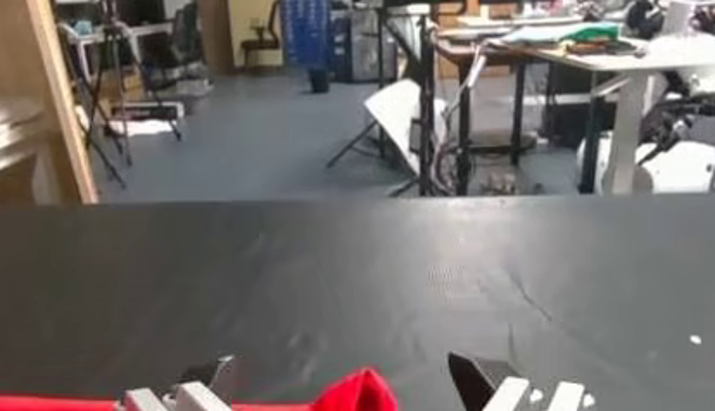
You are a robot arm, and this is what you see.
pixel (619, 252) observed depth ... 45.9 centimeters
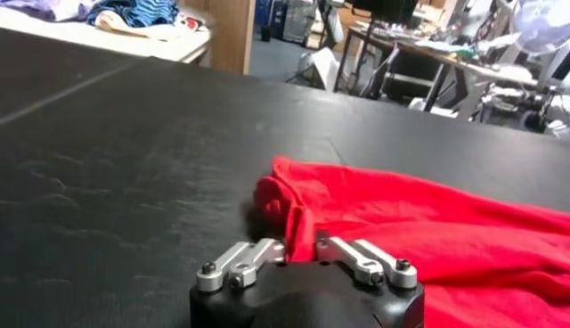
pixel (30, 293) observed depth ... 15.3 centimeters
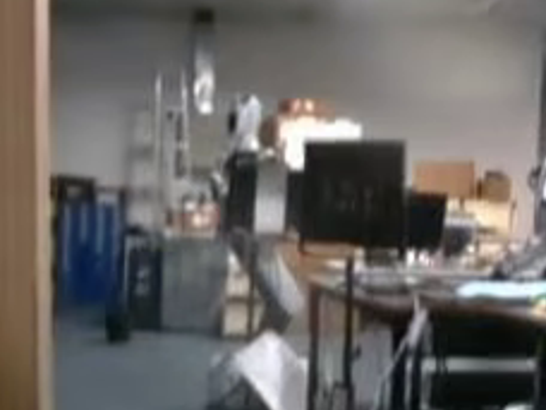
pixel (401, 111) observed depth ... 786.0 centimeters
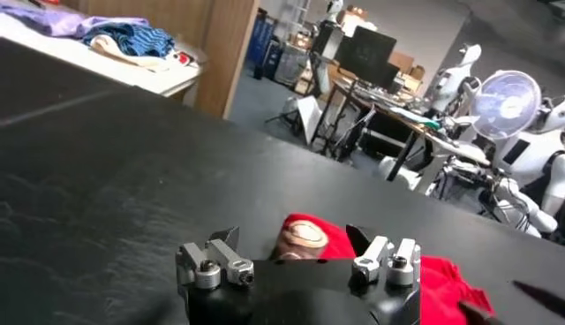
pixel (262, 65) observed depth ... 662.6 centimeters
